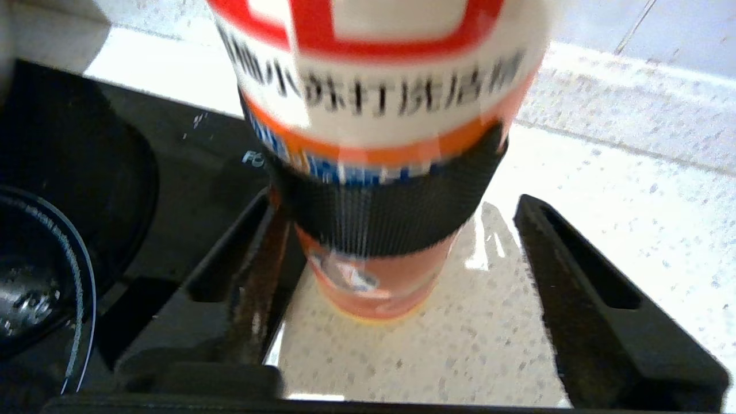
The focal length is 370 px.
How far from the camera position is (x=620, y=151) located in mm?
214

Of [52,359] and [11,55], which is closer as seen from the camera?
[52,359]

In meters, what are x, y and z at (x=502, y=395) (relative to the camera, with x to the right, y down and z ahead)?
(0.056, 0.077, 0.156)

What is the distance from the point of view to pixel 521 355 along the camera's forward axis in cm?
16.3

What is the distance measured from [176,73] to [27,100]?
3.38 inches

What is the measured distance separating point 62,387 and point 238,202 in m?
0.104

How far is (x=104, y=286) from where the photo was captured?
0.170 m

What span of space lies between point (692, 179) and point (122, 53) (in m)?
0.364

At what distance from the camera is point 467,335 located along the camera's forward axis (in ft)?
0.551

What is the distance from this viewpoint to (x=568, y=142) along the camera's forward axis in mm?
216

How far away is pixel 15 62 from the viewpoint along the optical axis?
0.228m

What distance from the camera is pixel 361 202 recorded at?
8.3 centimetres

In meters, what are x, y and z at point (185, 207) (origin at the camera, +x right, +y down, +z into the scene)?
(-0.096, -0.003, 0.193)

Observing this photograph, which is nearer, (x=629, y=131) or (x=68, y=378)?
(x=68, y=378)

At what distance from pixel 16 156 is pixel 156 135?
0.072 m

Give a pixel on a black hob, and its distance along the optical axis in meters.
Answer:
(69, 172), 0.200 meters

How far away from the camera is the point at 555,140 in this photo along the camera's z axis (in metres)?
0.217
